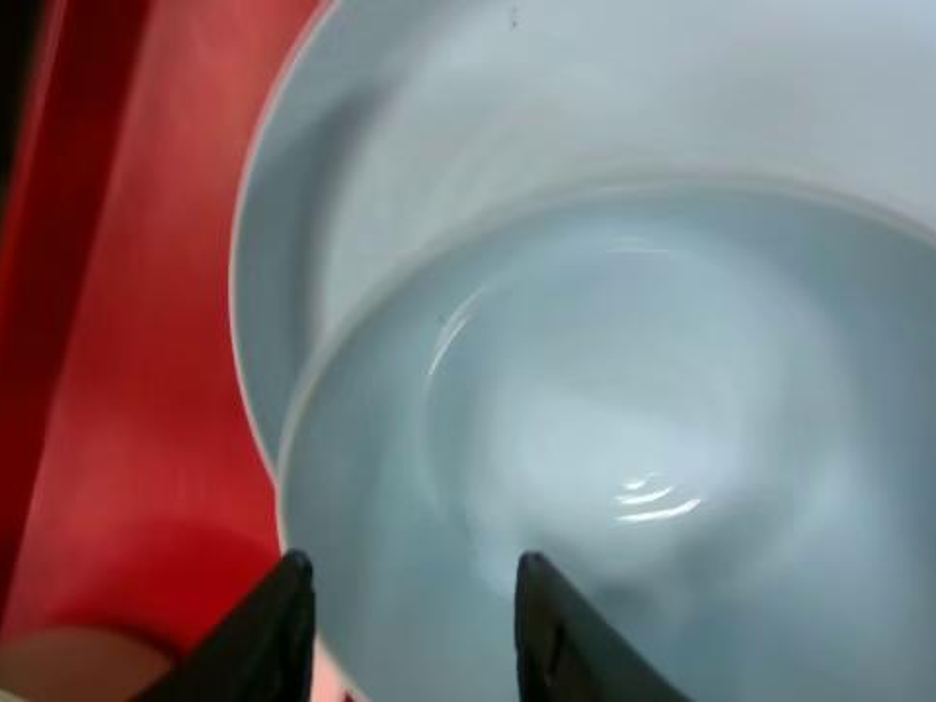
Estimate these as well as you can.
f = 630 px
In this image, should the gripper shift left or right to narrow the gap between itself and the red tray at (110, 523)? left
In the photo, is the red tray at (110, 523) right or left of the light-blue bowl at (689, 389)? left
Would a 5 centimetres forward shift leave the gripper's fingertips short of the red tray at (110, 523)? yep
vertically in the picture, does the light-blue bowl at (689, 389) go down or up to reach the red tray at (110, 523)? down
